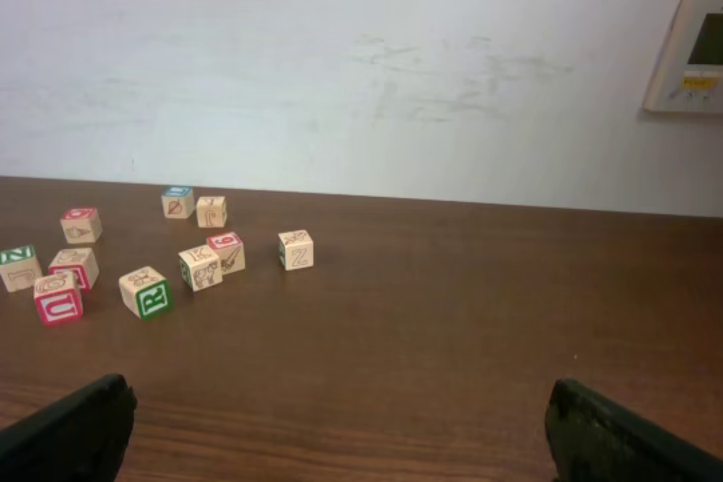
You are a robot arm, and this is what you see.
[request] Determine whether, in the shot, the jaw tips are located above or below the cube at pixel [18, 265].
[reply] below
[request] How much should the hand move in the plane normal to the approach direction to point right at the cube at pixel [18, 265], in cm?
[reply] 30.5 centimeters left and 12.1 centimeters down
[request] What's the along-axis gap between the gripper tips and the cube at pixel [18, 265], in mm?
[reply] ~287 millimeters
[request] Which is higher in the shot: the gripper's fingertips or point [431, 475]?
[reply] the gripper's fingertips
